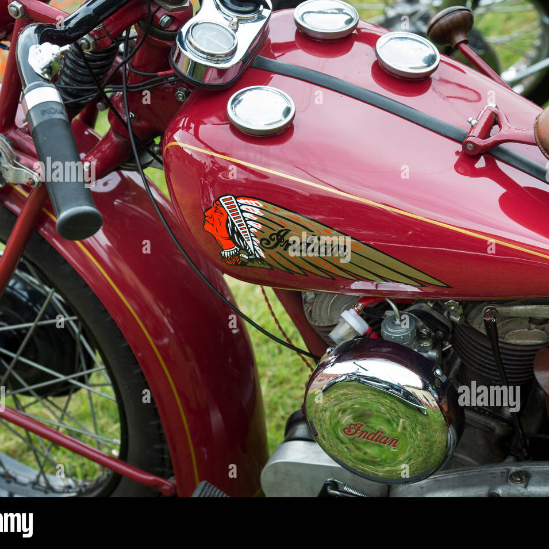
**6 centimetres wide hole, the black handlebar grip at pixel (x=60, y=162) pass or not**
Yes.

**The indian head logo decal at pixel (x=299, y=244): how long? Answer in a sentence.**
Tip to tip, the indian head logo decal at pixel (x=299, y=244) measures about 27.0 centimetres.

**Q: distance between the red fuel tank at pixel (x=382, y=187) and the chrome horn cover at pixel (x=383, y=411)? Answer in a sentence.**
distance from the red fuel tank at pixel (x=382, y=187) to the chrome horn cover at pixel (x=383, y=411) is roughly 24.8 centimetres

